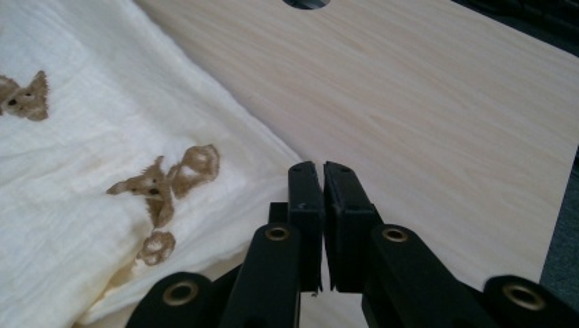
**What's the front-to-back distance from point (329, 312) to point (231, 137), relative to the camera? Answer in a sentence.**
My estimate is 39 millimetres.

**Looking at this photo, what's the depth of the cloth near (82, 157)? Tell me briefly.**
186 millimetres, roughly.

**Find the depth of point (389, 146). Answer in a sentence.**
I'd say 203 millimetres.

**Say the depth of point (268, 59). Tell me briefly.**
Depth: 235 millimetres.

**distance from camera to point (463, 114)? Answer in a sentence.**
I'd say 219 millimetres.

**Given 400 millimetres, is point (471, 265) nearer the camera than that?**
yes

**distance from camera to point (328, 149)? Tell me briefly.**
Looks like 199 millimetres.

